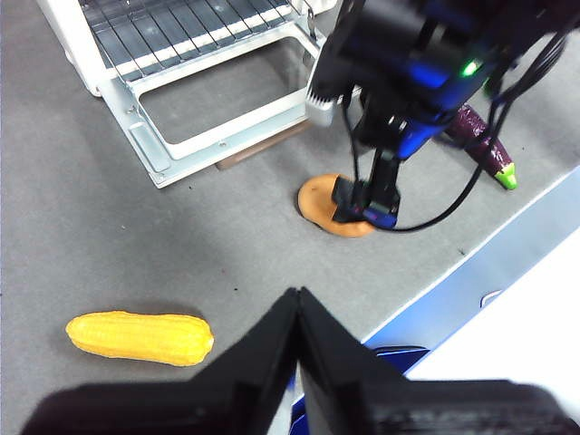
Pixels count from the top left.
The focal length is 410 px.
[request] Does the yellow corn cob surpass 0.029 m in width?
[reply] Yep
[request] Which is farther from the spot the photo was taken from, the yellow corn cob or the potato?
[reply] potato
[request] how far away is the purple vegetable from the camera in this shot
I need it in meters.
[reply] 0.536
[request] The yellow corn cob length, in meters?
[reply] 0.136
